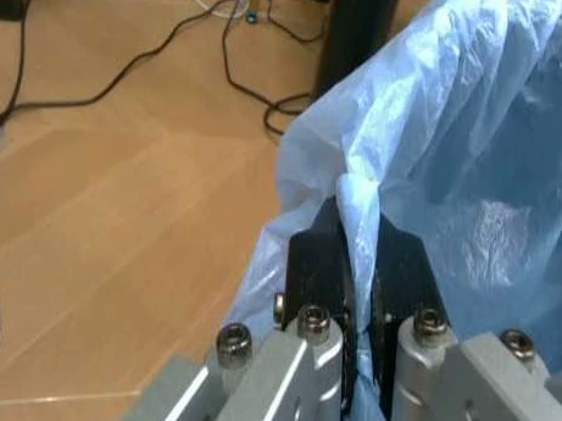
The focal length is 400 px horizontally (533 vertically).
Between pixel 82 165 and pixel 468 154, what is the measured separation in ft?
2.331

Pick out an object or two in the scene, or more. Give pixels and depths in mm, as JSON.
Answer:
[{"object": "trash bin", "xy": [515, 148], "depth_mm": 167}]

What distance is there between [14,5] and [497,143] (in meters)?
1.030

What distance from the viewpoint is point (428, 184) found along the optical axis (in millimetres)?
173

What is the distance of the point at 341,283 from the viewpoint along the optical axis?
0.095m

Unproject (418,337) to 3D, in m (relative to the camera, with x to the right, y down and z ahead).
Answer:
(0.029, 0.020, 0.079)

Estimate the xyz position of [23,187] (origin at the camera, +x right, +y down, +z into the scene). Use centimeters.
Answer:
(-42.0, -2.8, 68.9)

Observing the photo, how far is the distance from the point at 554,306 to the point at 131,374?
1.687ft

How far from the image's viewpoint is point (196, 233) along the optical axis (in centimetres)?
68.4

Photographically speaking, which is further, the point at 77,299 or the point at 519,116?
the point at 77,299

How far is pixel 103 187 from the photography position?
0.711 metres

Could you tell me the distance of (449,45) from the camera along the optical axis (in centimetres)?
13.5

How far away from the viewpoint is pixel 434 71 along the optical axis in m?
0.132

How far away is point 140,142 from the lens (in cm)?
77.9

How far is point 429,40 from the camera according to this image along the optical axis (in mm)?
130

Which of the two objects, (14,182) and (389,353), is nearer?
(389,353)

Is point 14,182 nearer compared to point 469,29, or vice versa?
point 469,29
